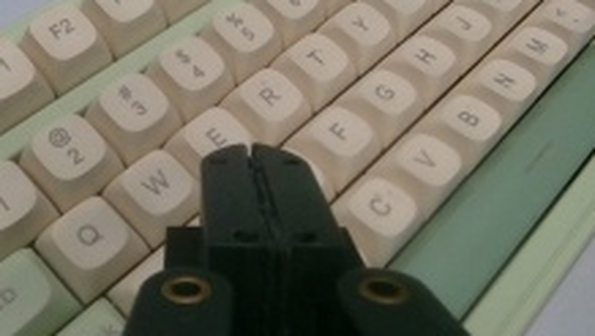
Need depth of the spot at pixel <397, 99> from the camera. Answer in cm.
around 15.7 cm

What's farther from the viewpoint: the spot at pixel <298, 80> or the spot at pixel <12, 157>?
the spot at pixel <298, 80>

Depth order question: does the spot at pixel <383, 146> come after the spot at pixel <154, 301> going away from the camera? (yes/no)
yes

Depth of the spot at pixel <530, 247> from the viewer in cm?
around 14.9 cm

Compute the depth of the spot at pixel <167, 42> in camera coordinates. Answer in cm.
around 15.6 cm

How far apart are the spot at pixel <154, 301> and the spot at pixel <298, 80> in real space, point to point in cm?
around 9.9 cm

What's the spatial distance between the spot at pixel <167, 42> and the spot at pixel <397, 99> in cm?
around 6.1 cm

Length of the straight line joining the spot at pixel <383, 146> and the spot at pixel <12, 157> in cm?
around 9.1 cm

